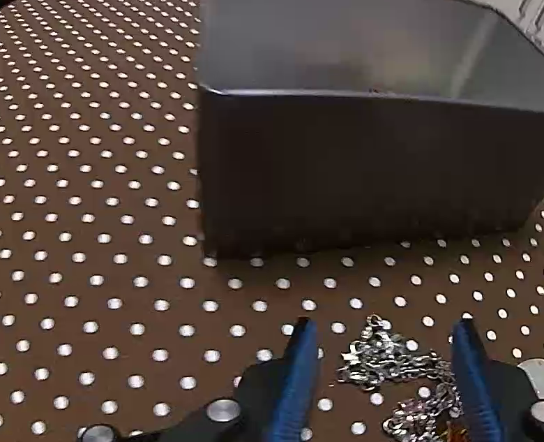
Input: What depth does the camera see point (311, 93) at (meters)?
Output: 0.101 m
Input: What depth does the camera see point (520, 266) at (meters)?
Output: 0.159 m
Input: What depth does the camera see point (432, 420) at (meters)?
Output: 0.116 m
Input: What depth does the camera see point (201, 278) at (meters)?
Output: 0.144 m
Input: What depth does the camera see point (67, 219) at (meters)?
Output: 0.153 m
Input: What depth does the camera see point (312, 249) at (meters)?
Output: 0.155 m
